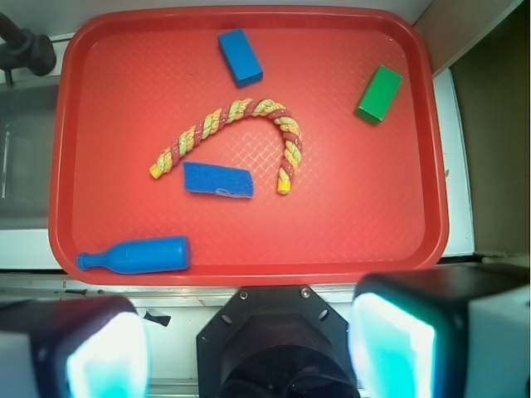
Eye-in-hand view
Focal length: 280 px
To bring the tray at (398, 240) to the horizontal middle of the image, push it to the left.
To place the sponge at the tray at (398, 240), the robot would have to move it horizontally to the right in the image.
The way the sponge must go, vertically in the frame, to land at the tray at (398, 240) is down.
